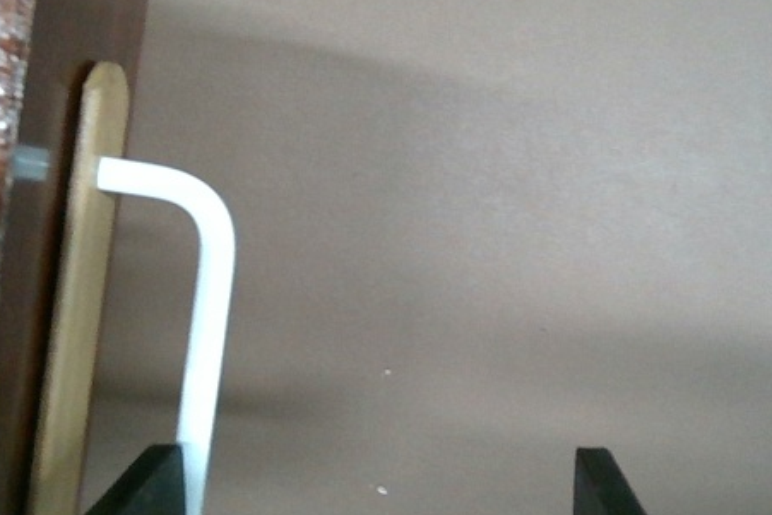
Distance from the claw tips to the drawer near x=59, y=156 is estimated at 0.10m.
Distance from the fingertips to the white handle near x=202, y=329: 0.06m.
